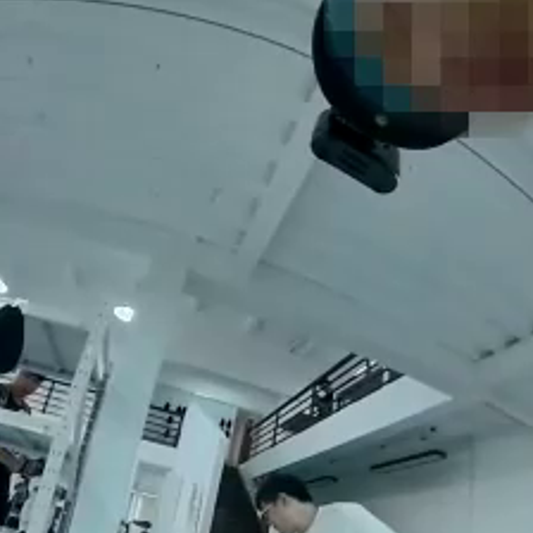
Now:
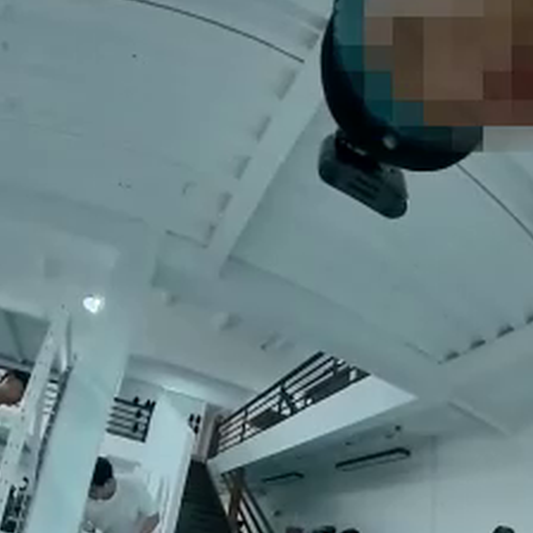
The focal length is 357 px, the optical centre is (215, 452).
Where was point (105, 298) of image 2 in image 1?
[137, 306]
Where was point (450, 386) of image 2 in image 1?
[485, 385]
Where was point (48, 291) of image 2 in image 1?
[79, 300]
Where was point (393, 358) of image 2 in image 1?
[426, 358]
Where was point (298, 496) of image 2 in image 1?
[332, 499]
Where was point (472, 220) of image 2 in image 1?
[502, 215]
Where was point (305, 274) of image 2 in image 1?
[336, 277]
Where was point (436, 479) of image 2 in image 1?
[472, 480]
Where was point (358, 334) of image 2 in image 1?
[389, 335]
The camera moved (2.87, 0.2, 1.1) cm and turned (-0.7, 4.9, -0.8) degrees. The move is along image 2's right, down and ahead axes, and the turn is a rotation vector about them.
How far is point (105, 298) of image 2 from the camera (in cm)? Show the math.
Match in image 1: (137, 306)
Lens distortion: too large to triangulate
Depth by eye: about 176.9 cm
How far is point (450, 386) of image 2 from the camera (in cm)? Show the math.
Match in image 1: (485, 385)
Lens distortion: too large to triangulate
Depth by eye: about 262.0 cm
